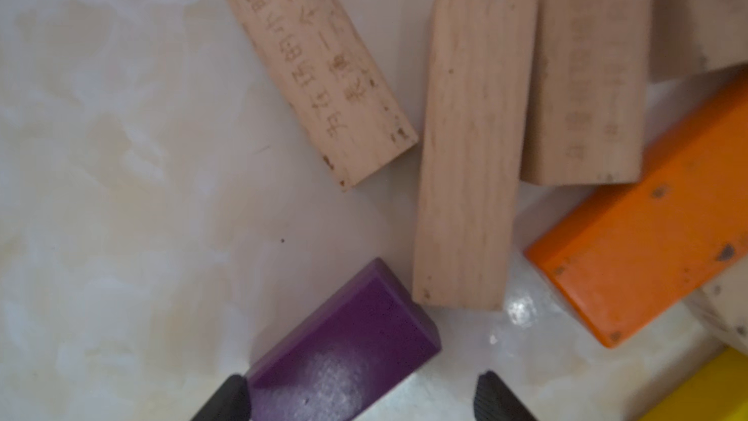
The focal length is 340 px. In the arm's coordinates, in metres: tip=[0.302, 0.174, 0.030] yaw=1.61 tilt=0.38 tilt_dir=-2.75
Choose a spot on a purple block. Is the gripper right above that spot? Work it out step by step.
Purple block: at (365, 339)
Where the gripper would land: (360, 384)
Offset right in the image: about 0.002 m
Offset up in the image: about 0.013 m
Image right, in the arm's axes = (cos(yaw), sin(yaw)) = (cos(1.61), sin(1.61)) = (-0.039, 0.999)
Image up, in the arm's axes = (-sin(yaw), cos(yaw)) = (-0.999, -0.039)
Move = offset right * image right + offset up * image up = 0.002 * (-0.039, 0.999) + 0.013 * (-0.999, -0.039) = (-0.013, 0.001) m
New position = tip + move = (0.302, 0.174) + (-0.013, 0.001) = (0.289, 0.175) m
Distance to move = sqrt((-0.013)^2 + 0.001^2) = 0.013 m
Lined up (within 0.02 m)? 0.013 < 0.02, so yes
